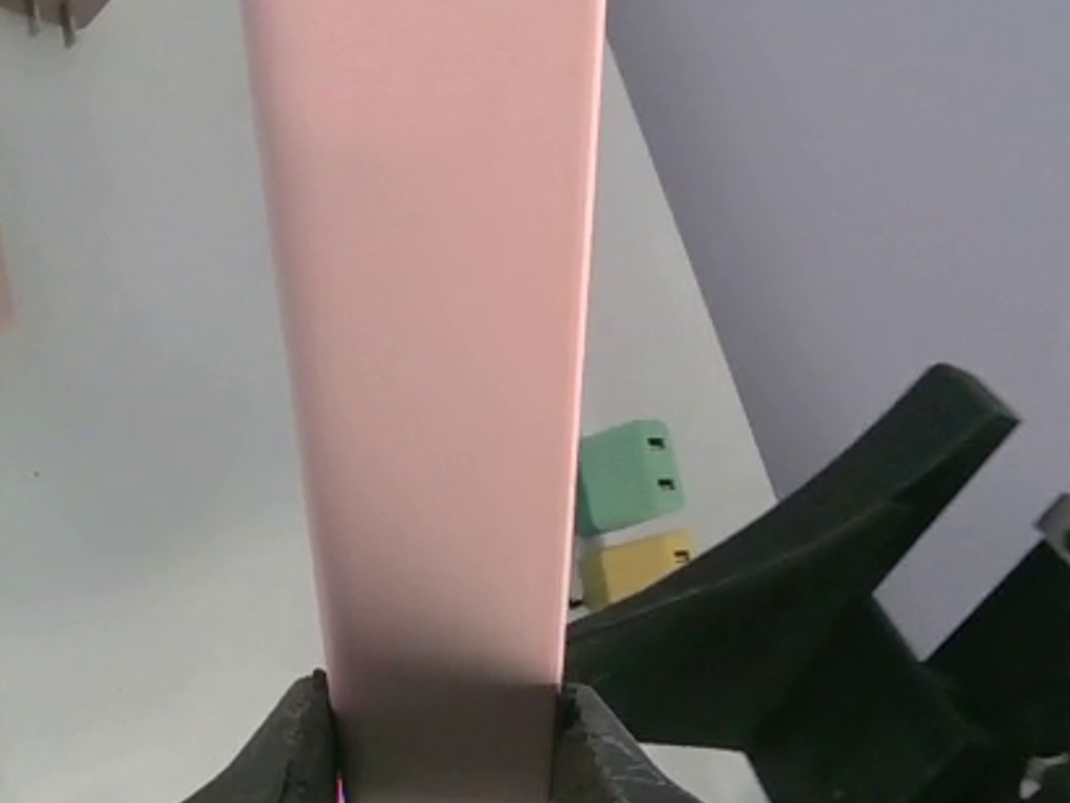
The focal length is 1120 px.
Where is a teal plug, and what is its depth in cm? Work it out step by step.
Location: (630, 465)
Edge pixels: (610, 429), (634, 525)
Size in the image = √((634 - 610)² + (525 - 429)²) = 99 px
True size ≈ 4.2 cm
Distance = focal length · true size / size in the image = 1120 · 4.2 / 99 = 47.5 cm
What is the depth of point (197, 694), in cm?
37.2
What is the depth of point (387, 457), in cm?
10.7
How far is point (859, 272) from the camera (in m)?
0.704
